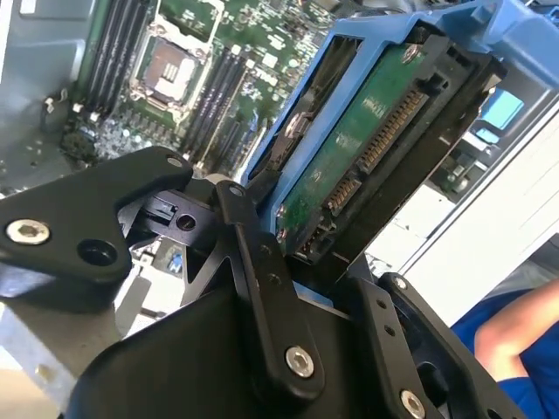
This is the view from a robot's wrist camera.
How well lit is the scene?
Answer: It is brightly lit, with some pale areas on the right looking washed out.
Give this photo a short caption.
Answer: Gripper holding a drive in a blue frame
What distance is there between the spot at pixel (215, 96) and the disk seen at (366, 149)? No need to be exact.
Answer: about 0.36 m
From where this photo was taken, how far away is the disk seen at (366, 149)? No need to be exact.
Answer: about 0.10 m
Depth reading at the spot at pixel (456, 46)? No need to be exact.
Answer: about 0.09 m
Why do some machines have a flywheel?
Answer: A flywheel stores rotational energy and helps keep the machine's speed steady.
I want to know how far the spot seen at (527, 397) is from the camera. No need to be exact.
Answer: about 0.73 m
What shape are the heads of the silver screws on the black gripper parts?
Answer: The screw heads are round.
